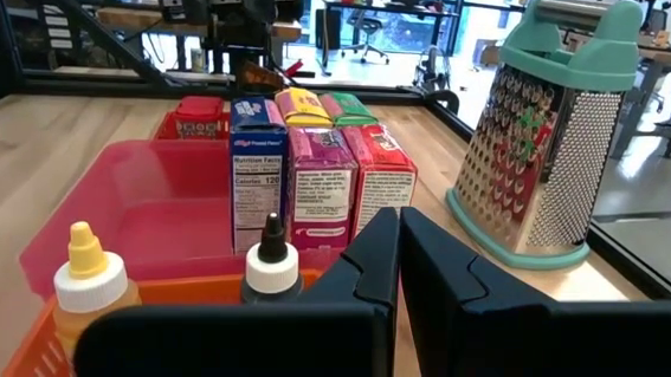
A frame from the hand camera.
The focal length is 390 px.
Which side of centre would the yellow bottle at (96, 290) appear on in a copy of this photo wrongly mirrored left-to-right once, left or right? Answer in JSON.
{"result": "right"}
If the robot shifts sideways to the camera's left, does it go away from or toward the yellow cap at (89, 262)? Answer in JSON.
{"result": "toward"}
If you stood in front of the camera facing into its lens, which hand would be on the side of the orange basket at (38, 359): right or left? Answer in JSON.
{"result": "right"}
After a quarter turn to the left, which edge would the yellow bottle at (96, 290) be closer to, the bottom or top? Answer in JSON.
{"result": "bottom"}
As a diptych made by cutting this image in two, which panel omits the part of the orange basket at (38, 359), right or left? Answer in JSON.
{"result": "right"}
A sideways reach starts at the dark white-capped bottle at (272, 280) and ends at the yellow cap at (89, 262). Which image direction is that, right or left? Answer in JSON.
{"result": "left"}
